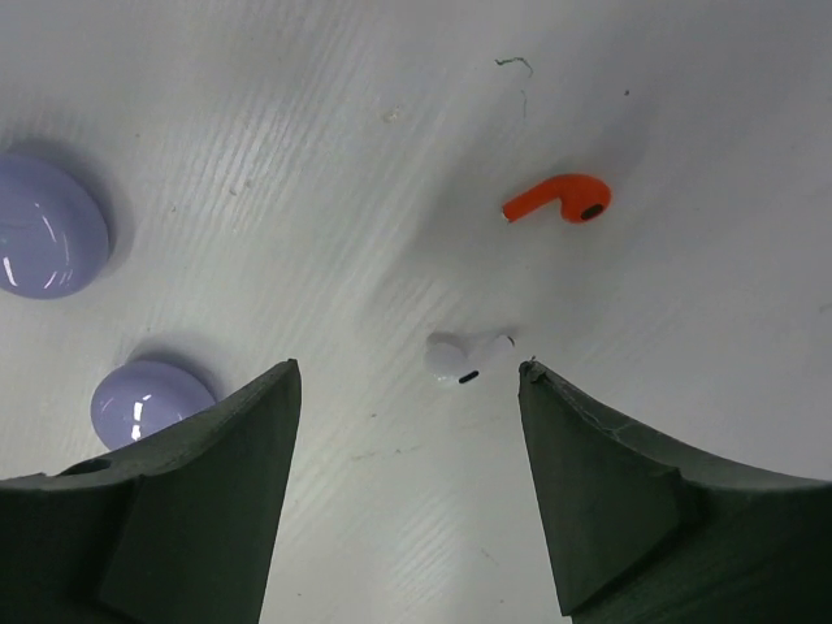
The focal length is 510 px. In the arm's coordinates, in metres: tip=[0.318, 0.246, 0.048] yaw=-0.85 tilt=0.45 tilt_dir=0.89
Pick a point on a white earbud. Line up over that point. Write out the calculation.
White earbud: at (449, 363)
Where the gripper would land: (419, 315)
Gap right in the picture: about 0.012 m
Gap up in the picture: about -0.020 m
Picture right, in the arm's axes = (cos(yaw), sin(yaw)) = (cos(-0.85), sin(-0.85)) = (0.660, -0.751)
Picture up, in the arm's axes = (-sin(yaw), cos(yaw)) = (0.751, 0.660)
Move = gap right * picture right + gap up * picture up = 0.012 * (0.660, -0.751) + (-0.020) * (0.751, 0.660) = (-0.007, -0.022) m
New position = tip + move = (0.318, 0.246) + (-0.007, -0.022) = (0.311, 0.224) m
Distance to move = sqrt((-0.007)^2 + (-0.022)^2) = 0.023 m
Lined up already (within 0.02 m)? 0.023 >= 0.02, so no
